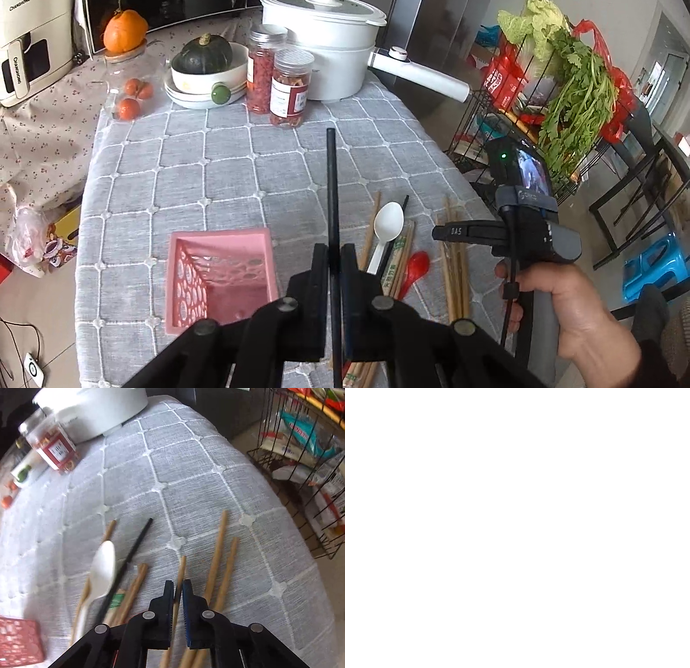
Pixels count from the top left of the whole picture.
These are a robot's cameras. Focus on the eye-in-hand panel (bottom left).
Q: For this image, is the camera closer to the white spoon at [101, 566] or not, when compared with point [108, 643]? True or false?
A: False.
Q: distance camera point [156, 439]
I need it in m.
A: About 0.207 metres.
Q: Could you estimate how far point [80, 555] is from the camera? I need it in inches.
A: About 6.0 inches.
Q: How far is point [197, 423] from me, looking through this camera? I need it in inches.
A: About 8.3 inches.
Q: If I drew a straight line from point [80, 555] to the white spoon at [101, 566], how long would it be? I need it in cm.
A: About 4.7 centimetres.
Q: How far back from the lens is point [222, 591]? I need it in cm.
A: About 11.3 centimetres.
